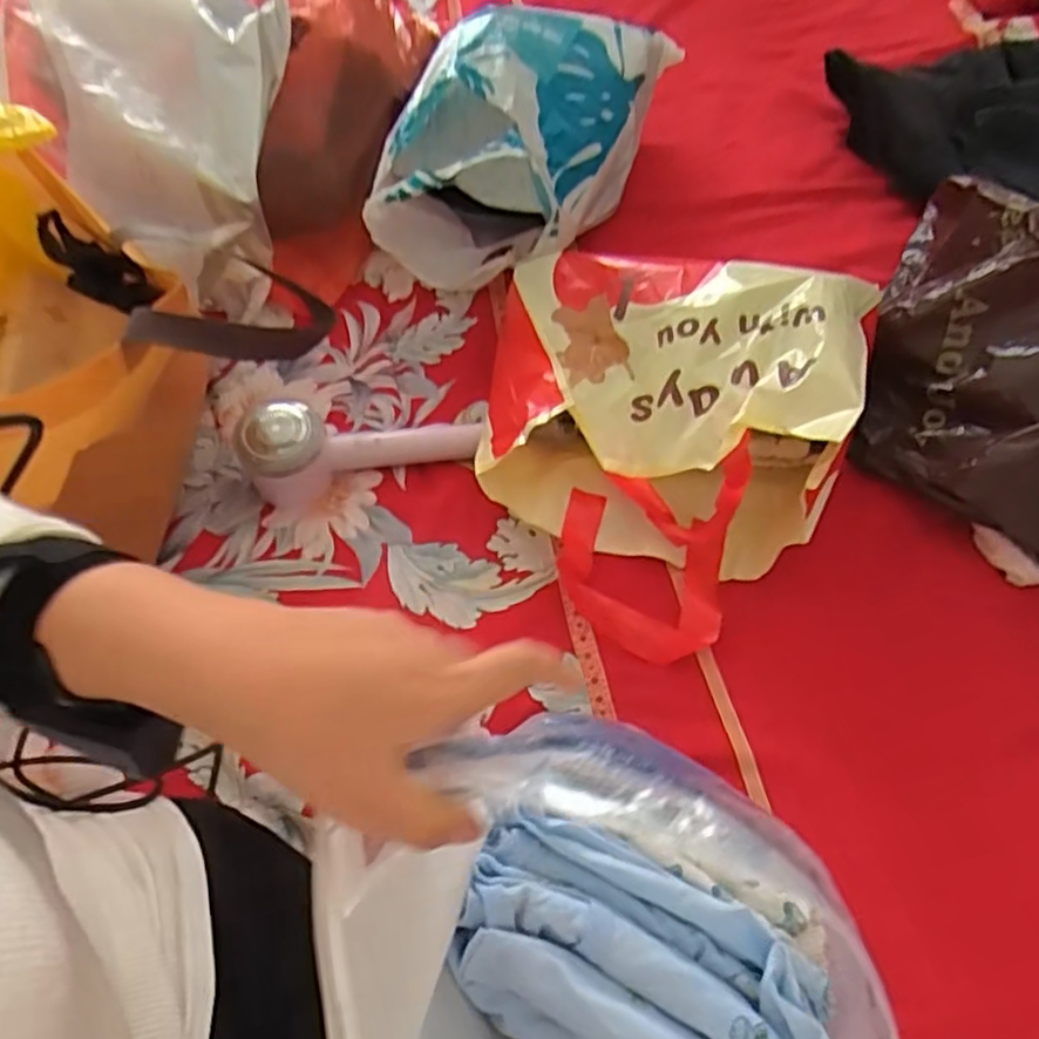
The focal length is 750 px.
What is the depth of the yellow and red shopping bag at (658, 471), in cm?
62.1
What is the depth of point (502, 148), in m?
0.711
